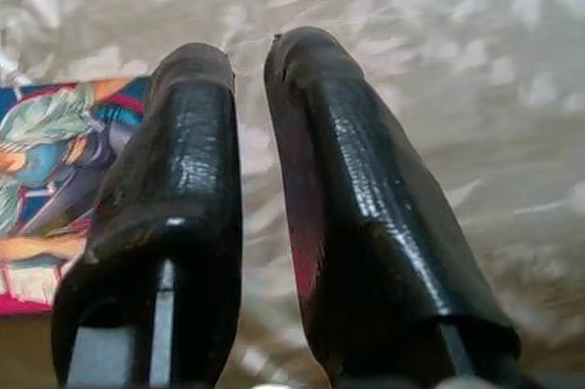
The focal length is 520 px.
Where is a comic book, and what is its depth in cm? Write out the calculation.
Position in the image: (7, 165)
Endpoints: (9, 89), (19, 313)
Apparent size = √((19 − 9)² + (313 − 89)²) = 224 px
Real size ≈ 14.2 cm
Depth = focal length × real size / apparent size = 520 × 14.2 / 224 = 33.0 cm
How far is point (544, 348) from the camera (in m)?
0.313
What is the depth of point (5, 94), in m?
0.343
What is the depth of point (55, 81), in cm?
35.6
